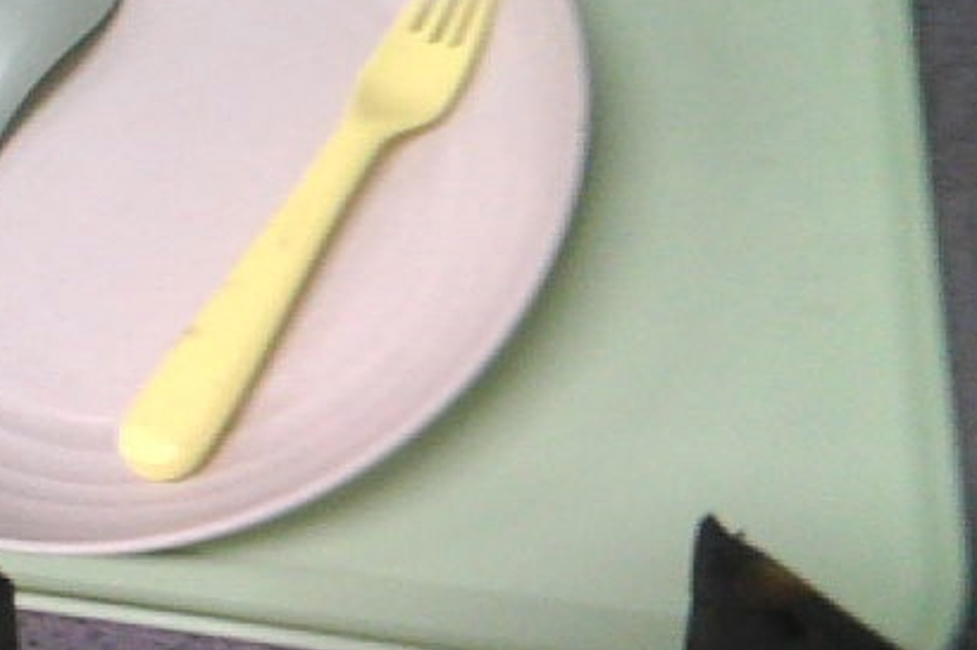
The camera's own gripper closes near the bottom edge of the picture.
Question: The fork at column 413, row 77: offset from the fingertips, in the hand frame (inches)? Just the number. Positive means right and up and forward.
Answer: 0.8, 0.9, 8.7

